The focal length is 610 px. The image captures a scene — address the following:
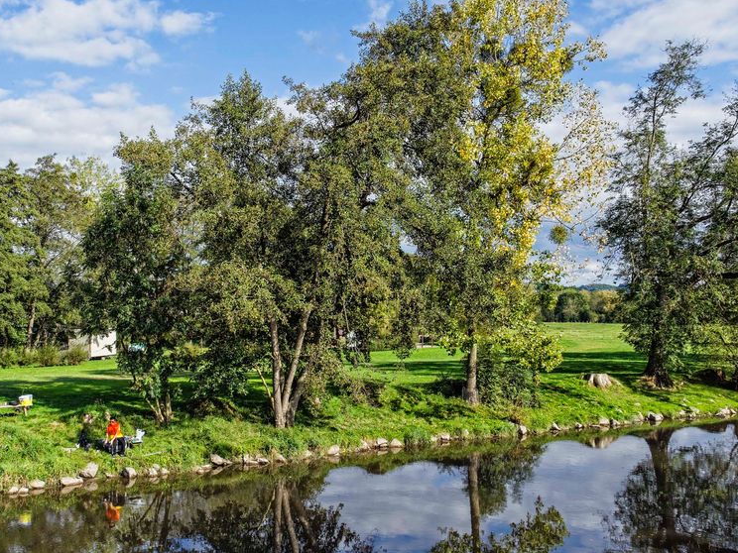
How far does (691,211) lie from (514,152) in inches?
632

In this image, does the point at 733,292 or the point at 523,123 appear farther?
the point at 733,292

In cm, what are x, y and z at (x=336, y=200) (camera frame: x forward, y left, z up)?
(2443, 136, 305)

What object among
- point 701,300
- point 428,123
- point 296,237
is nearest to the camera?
point 296,237

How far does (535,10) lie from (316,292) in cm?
2035

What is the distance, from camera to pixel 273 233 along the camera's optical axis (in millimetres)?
25162

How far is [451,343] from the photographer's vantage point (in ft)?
106

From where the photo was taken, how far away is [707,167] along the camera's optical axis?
41.1m

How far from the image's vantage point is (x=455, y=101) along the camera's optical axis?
99.2ft

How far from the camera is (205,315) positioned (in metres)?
24.3

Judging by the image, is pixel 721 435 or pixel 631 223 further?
pixel 631 223

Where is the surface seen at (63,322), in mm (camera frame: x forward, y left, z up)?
(57163, 30007, -4515)

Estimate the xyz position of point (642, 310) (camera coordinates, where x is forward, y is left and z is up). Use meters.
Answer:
(40.58, -17.36, -2.21)

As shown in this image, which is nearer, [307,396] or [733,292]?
[307,396]

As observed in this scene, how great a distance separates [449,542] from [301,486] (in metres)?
7.35

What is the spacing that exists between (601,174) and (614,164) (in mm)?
3487

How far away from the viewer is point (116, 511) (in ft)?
64.1

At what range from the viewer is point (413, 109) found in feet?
90.6

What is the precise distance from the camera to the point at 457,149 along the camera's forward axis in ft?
105

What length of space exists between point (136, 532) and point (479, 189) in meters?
22.6

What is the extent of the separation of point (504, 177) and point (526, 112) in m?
3.92

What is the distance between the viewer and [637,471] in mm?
26345

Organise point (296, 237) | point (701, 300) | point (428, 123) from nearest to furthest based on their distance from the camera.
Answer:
point (296, 237)
point (428, 123)
point (701, 300)
